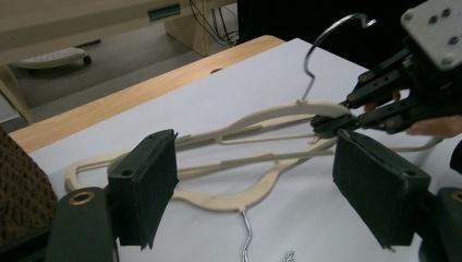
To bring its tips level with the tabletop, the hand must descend 18.7 cm.
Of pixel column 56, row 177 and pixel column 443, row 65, pixel column 443, row 65 is higher.
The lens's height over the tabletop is 27.3 cm.
